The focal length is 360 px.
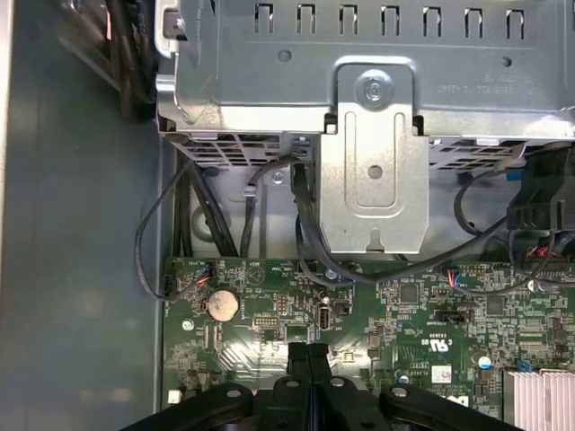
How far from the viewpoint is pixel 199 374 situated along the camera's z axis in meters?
0.23

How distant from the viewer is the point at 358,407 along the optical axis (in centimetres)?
9.4

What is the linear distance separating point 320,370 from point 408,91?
0.12m

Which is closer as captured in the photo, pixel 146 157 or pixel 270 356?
pixel 146 157

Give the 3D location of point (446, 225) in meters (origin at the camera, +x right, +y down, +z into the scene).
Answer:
(0.115, 0.004, 0.252)

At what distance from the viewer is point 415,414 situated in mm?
98

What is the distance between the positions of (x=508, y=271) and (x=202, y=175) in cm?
21.7

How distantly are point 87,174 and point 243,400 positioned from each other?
109 mm

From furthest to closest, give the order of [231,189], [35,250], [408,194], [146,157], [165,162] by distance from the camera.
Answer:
1. [231,189]
2. [165,162]
3. [146,157]
4. [408,194]
5. [35,250]

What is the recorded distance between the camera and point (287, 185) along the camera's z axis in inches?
9.96

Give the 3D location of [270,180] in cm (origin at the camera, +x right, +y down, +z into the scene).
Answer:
(-1.0, -2.7, 25.1)

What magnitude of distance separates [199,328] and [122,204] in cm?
10.1

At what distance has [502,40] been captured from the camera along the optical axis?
159 millimetres

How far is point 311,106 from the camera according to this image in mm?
159

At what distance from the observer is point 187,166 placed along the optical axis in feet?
0.74

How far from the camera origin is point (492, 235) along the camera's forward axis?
235 millimetres

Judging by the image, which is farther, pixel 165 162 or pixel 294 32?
pixel 165 162

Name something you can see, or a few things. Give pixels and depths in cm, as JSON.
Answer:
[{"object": "silvery metal cage", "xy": [377, 162], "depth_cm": 15.7}]
